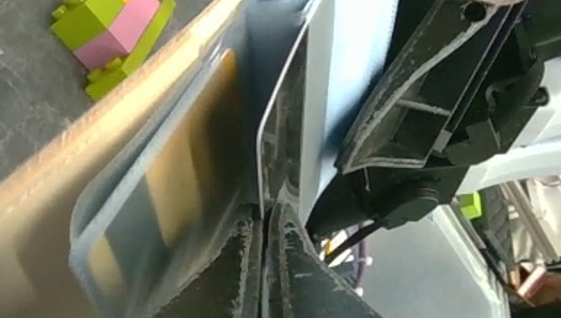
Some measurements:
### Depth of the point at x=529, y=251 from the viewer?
The estimated depth of the point at x=529, y=251 from the camera is 145.3 cm.

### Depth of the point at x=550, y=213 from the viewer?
The estimated depth of the point at x=550, y=213 from the camera is 140.8 cm.

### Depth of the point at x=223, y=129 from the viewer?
The estimated depth of the point at x=223, y=129 from the camera is 13.5 cm.

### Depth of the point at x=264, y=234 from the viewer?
The estimated depth of the point at x=264, y=234 from the camera is 12.1 cm.

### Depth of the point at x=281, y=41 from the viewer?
The estimated depth of the point at x=281, y=41 from the camera is 13.5 cm.

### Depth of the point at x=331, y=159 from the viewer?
The estimated depth of the point at x=331, y=159 from the camera is 19.9 cm.

